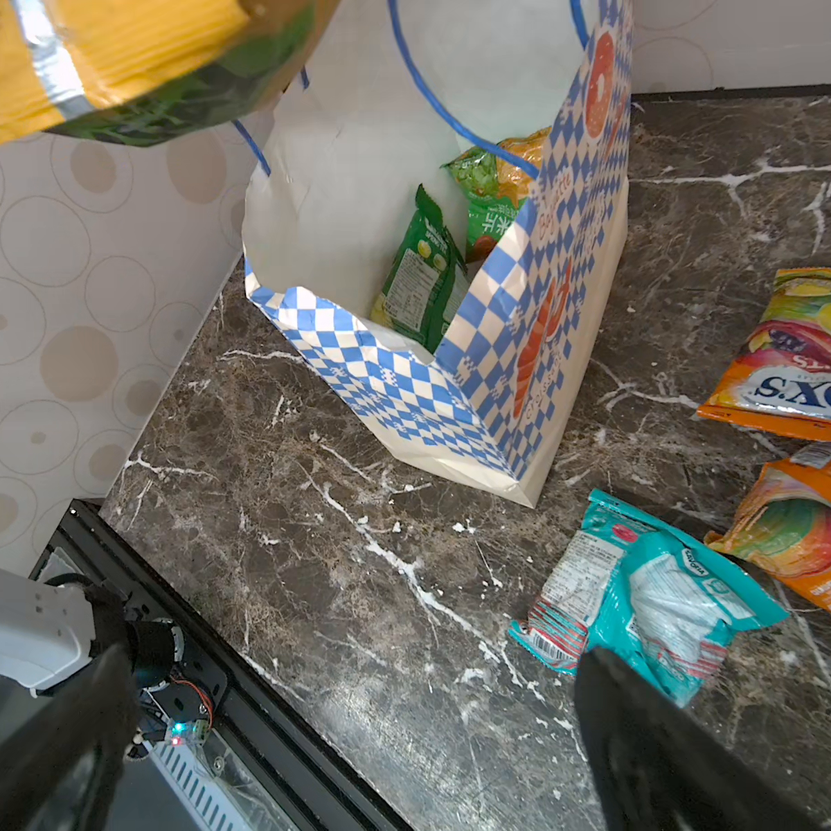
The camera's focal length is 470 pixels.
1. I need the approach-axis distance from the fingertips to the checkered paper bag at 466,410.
Around 15.8 centimetres to go.
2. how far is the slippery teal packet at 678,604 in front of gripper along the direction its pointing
It's 16.9 centimetres.
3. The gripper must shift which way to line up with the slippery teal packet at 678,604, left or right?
The slippery teal packet at 678,604? right.
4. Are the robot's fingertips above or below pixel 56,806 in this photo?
The robot's fingertips appear above pixel 56,806 in the photo.
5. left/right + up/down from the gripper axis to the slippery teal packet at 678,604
Move the gripper 21.9 centimetres to the right and 16.4 centimetres down.
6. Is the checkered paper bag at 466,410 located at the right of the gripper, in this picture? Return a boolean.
true
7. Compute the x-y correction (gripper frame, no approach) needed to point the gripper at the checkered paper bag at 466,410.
To center the checkered paper bag at 466,410 on the tool axis, the gripper moves 5.7 centimetres to the right and 2.1 centimetres down.
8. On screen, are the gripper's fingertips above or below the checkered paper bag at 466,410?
In the 2D image, the gripper's fingertips are below the checkered paper bag at 466,410.
